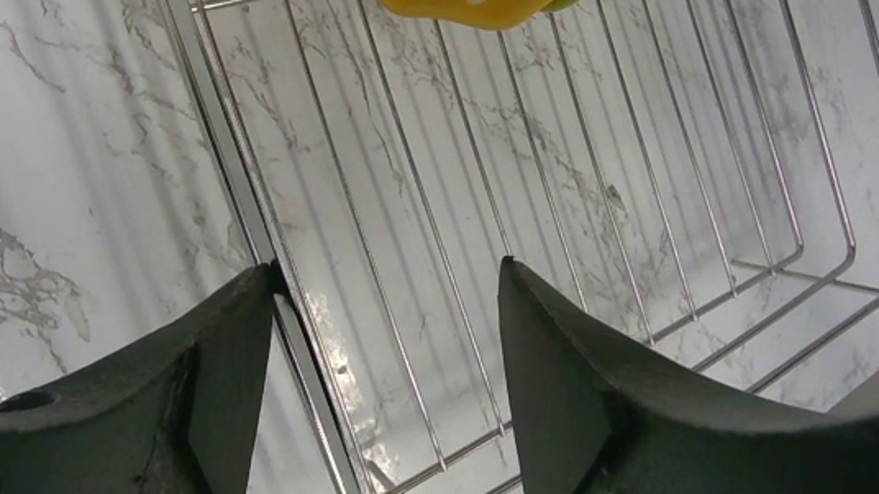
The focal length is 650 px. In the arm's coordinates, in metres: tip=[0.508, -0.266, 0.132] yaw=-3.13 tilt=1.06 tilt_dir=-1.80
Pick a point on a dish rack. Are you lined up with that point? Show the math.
Dish rack: pixel (602, 143)
Where the gripper would land if lowered vertically: (275, 283)
Error right in the picture ≈ 0.167 m
Error up in the picture ≈ 0.070 m
Picture right, in the arm's axes = (cos(yaw), sin(yaw)) = (cos(-3.13), sin(-3.13)) = (-1.000, -0.012)
Picture up, in the arm's axes = (-sin(yaw), cos(yaw)) = (0.012, -1.000)
Move = error right × picture right + error up × picture up = 0.167 × (-1.000, -0.012) + 0.070 × (0.012, -1.000) = (-0.166, -0.072) m
Goal = tip + move = (0.508, -0.266) + (-0.166, -0.072) = (0.342, -0.338) m
Distance to move = √((-0.166)² + (-0.072)²) = 0.181 m
Lined up (within 0.02 m)? 0.181 ≥ 0.02, so no
